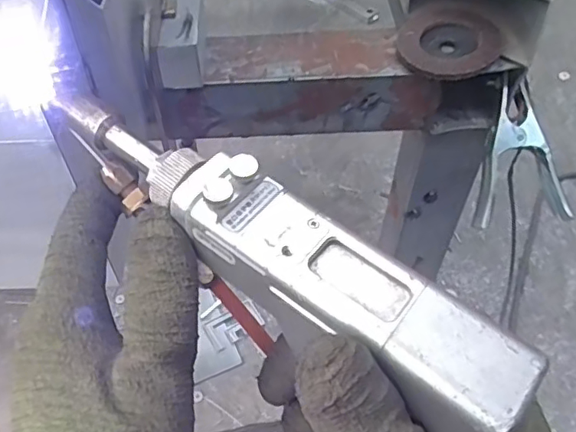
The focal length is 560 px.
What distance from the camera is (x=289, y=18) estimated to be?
5.086ft

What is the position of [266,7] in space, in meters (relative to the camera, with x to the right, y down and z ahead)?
(-0.060, -0.586, 1.570)

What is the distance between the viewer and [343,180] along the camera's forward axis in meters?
1.153

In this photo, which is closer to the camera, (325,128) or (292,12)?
(325,128)

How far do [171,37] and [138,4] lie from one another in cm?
4.0

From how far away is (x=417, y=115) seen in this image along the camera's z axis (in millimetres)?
604

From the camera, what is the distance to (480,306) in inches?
39.29

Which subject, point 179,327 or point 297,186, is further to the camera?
point 297,186

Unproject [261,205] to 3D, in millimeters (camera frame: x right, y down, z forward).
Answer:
(-10, -4, 200)

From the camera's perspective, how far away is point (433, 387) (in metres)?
0.170

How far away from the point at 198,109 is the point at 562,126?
1.002 metres

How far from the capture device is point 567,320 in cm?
97.5

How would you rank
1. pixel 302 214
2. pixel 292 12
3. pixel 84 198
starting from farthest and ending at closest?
pixel 292 12
pixel 84 198
pixel 302 214

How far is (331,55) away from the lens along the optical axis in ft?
1.890

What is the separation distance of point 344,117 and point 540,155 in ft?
0.694

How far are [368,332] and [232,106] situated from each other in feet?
1.427

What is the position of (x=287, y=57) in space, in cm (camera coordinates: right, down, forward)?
(-0.1, -16.2, 57.5)

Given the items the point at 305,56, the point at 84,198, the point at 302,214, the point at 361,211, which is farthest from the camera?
the point at 361,211

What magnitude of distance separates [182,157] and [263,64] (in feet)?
1.235

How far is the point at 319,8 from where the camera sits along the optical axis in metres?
1.566

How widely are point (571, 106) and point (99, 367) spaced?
1.366 m

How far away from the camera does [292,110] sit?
589mm

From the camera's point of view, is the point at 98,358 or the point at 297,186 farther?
the point at 297,186
